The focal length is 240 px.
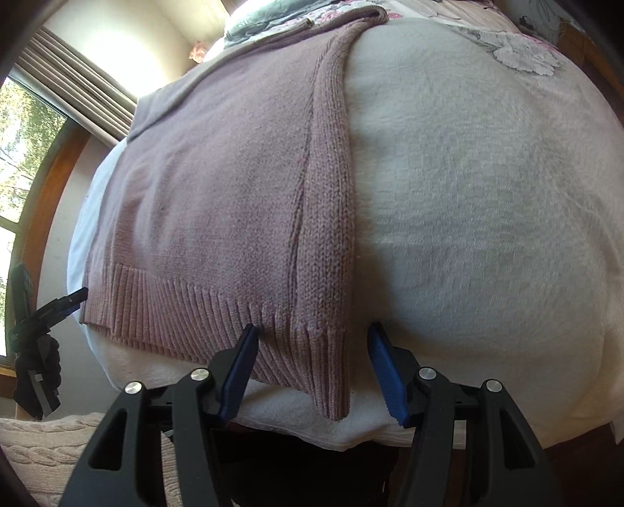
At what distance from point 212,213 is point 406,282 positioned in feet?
0.363

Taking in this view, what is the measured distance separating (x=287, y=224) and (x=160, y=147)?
24.9cm

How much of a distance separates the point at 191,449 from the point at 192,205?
0.142 metres

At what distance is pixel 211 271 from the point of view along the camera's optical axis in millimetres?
128

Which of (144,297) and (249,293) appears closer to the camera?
(249,293)

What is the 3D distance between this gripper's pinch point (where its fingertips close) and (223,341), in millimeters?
55

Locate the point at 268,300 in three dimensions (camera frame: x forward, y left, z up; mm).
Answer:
(109, 20, -16)

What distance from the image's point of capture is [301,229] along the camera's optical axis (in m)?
0.099

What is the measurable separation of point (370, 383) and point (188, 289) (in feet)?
0.408

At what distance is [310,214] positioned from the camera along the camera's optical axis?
0.097m

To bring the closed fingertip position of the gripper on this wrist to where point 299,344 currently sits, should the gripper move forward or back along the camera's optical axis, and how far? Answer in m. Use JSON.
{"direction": "back", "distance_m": 0.024}

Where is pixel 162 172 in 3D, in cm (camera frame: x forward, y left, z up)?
(17.9, 13.9, 8.7)

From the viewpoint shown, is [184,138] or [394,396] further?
[184,138]

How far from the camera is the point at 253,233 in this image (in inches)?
4.44

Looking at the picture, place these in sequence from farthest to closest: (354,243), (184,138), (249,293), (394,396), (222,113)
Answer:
(184,138)
(222,113)
(249,293)
(354,243)
(394,396)

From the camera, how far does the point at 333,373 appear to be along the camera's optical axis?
0.106 meters

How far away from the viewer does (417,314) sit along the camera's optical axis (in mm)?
92

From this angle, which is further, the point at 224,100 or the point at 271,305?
the point at 224,100

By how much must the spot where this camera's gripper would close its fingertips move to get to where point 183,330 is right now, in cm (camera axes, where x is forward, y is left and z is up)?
(2.1, 9.4, -1.0)

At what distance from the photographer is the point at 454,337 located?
0.285 feet

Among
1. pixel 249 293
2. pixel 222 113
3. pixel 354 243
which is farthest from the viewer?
pixel 222 113

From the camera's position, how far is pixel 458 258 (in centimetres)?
7.9

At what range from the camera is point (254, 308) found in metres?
0.113

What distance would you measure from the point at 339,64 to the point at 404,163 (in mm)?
90

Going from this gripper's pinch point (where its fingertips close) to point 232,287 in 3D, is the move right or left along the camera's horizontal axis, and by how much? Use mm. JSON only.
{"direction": "left", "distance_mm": 43}

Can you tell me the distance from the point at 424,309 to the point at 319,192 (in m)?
0.066

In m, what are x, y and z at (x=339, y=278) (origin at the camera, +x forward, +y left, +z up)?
(0.094, -0.011, -0.005)
